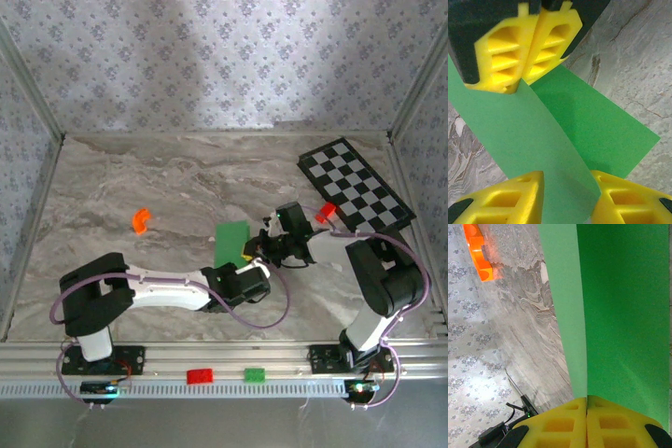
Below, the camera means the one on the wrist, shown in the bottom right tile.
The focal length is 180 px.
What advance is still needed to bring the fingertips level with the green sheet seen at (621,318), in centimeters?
1.5 cm.
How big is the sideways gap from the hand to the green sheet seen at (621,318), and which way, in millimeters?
17 mm right.
